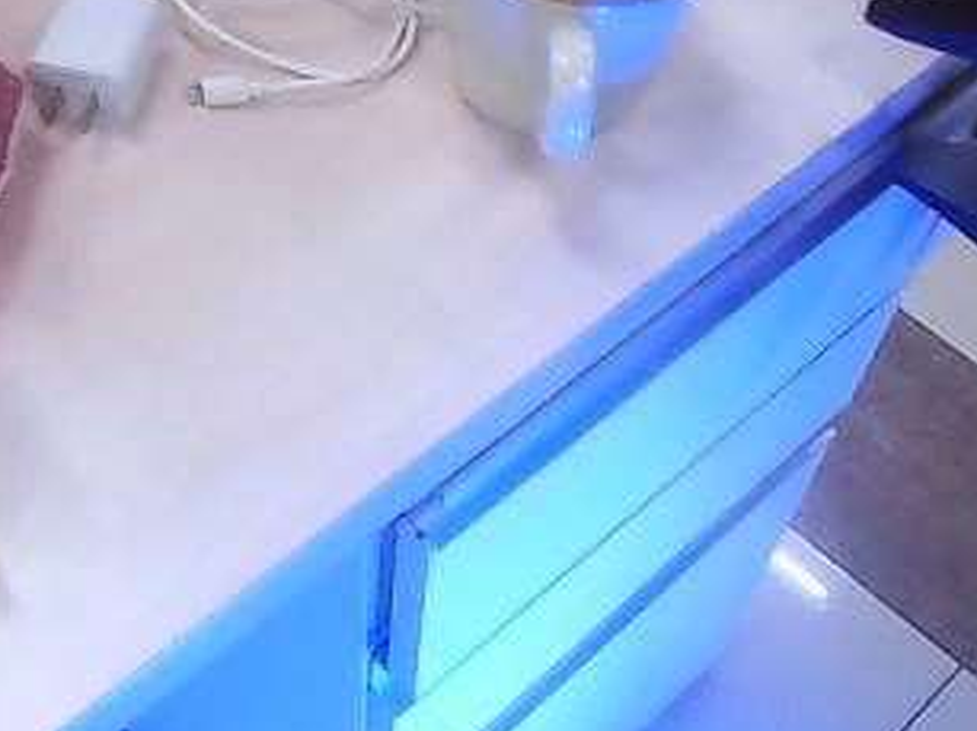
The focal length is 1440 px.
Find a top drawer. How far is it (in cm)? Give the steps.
Pixel: (576, 470)
Edge pixels: (386, 629), (895, 192)
Apparent span = sqrt((895 - 386)**2 + (629 - 192)**2) = 671 px
Actual span ~ 29.5 cm
Depth = focal length * actual span / apparent span = 1440 * 29.5 / 671 = 63.3 cm
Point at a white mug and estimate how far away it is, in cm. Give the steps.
Pixel: (547, 65)
Edge pixels: (447, 33), (651, 74)
Apparent span = sqrt((651 - 447)**2 + (74 - 33)**2) = 208 px
Actual span ~ 7.6 cm
Depth = focal length * actual span / apparent span = 1440 * 7.6 / 208 = 52.6 cm
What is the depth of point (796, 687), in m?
1.366
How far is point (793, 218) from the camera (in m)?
0.598
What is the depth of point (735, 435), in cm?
76.1
